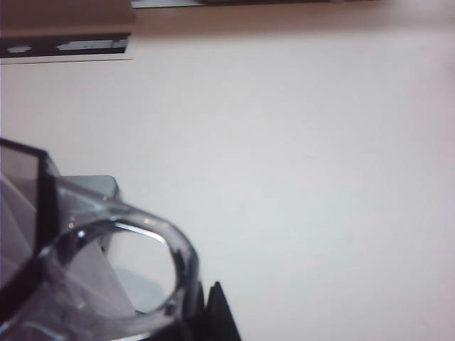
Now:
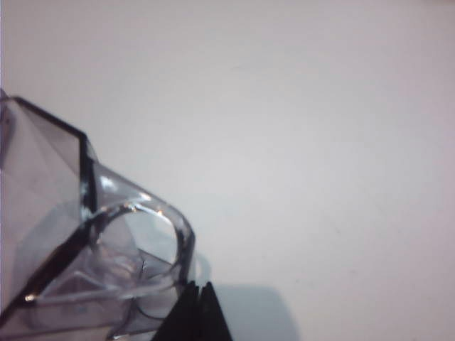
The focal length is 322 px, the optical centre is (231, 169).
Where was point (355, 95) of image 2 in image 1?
[424, 184]
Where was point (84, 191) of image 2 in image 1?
moved
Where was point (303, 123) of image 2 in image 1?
[379, 210]
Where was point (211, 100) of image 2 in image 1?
[290, 185]
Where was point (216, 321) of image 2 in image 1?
on the gripper
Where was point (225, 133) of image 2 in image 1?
[306, 217]
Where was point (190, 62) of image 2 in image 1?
[266, 148]
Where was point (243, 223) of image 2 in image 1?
[334, 310]
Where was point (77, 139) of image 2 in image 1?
moved
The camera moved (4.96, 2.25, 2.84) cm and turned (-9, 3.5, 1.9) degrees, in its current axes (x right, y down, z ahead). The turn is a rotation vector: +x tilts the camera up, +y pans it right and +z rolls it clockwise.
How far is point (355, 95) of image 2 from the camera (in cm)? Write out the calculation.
Match in image 1: (424, 184)
Lens distortion: small
Corrected for the turn = (424, 184) rotated by (9, -3.5, -1.9) degrees = (399, 128)
Shift in x = 399 − 355 = 44 px
Pixels from centre = 399 − 231 = 168 px
Depth = (focal length × move right − pixels from centre × move ahead) / shift = (322 × 4.96 − 168 × 2.84) / 44 = (1597.12 − 477.12) / 44 = 1120 / 44 = 25.5 cm
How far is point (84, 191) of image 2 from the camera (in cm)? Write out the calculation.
Match in image 1: it moved, so can't triangulate
Depth by eye ≈ 9.6 cm
